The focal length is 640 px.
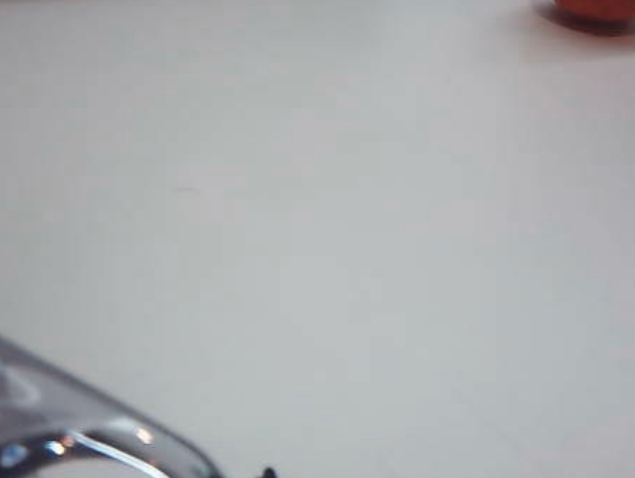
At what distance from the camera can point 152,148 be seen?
285 mm

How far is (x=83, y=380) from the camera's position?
0.187 metres

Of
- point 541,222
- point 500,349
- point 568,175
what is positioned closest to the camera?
point 500,349

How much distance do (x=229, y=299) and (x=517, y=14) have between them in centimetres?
30.3

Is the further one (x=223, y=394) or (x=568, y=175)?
(x=568, y=175)

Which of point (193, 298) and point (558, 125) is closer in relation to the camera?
point (193, 298)

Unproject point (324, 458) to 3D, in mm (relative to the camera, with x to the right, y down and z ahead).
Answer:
(2, 59, 173)

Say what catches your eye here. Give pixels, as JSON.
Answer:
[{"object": "water cup", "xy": [85, 447]}]

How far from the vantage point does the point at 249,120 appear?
0.307 meters

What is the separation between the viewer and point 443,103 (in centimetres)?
32.6

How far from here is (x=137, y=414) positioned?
177 millimetres

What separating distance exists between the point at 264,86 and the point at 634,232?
0.186 meters

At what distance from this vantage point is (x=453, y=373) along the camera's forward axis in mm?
197

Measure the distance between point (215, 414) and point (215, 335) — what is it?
3.0 cm

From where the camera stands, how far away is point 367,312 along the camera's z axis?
0.704ft

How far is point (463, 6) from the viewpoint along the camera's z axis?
42.6cm

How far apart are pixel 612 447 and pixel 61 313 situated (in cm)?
17.0

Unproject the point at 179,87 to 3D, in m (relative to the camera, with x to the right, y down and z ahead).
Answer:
(-0.071, -0.077, 0.329)
